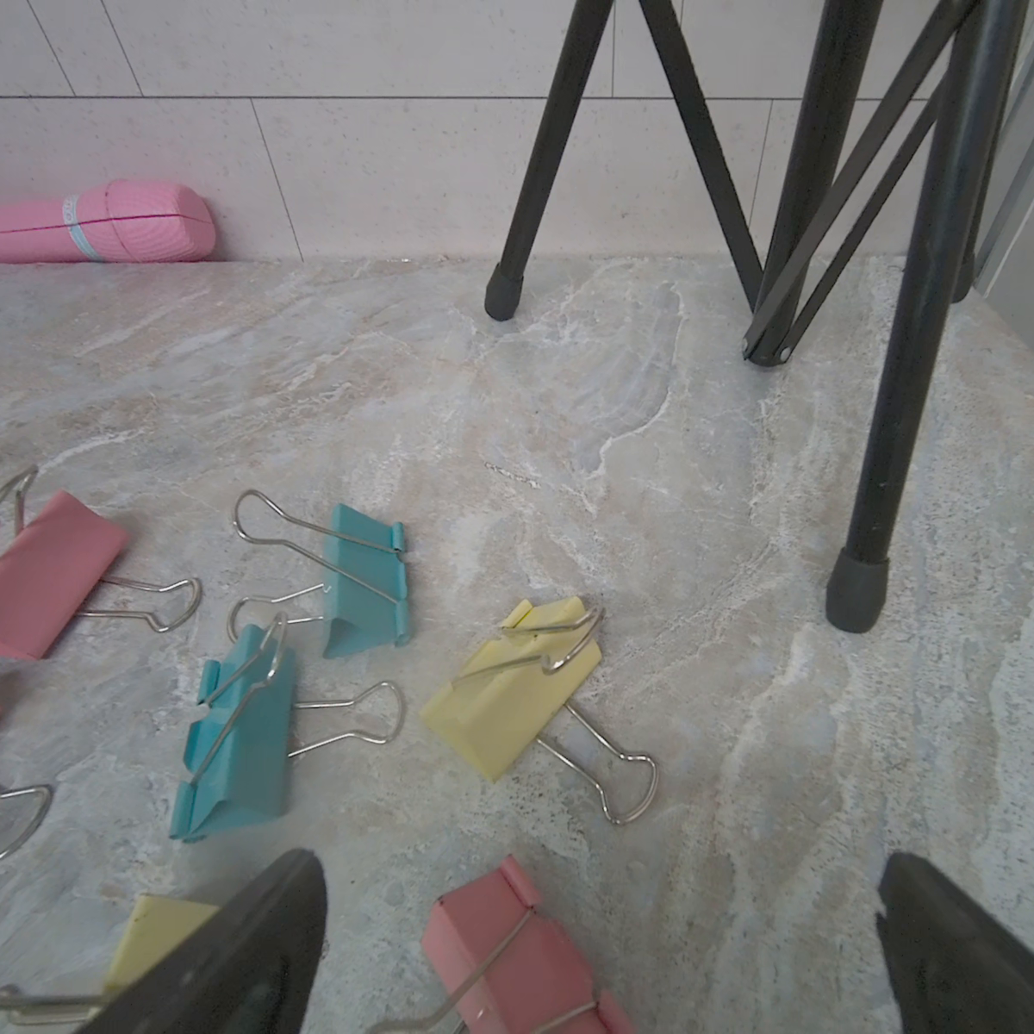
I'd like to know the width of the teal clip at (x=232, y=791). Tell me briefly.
About 28 millimetres, judging by the image.
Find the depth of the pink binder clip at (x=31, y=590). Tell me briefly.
Estimated at 190 millimetres.
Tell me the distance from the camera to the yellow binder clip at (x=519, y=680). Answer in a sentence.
It's about 165 millimetres away.
